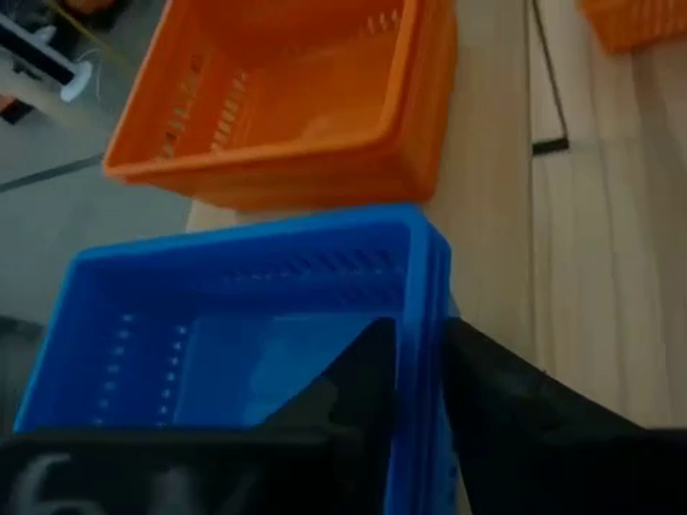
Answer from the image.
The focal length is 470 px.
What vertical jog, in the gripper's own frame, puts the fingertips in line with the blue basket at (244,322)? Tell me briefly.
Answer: The gripper should go 3.1 centimetres down.
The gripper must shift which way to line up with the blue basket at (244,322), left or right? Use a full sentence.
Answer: The side of the gripper that the blue basket at (244,322) is on is the left.
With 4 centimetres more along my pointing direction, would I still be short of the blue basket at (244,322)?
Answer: Yes.
